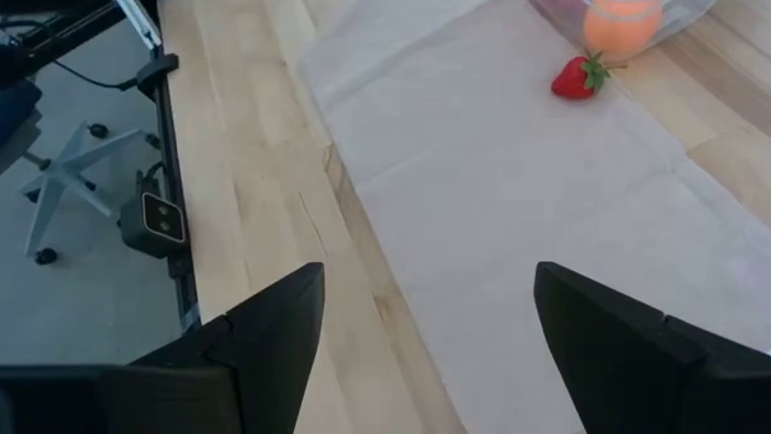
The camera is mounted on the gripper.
1. Should the hand be moved left or right to match up with the red toy strawberry at (576,84)?
right
2. Should the hand be moved left or right to match up with the orange ball at (622,19)?
right
3. Need the vertical delta between the gripper's pointing axis and the orange ball at (622,19) in gripper coordinates. In cm, please. Round it.
8 up
4. How far is the red toy strawberry at (576,84) from me, looking through this camera? In cm, please. Round it. Just the number.
33
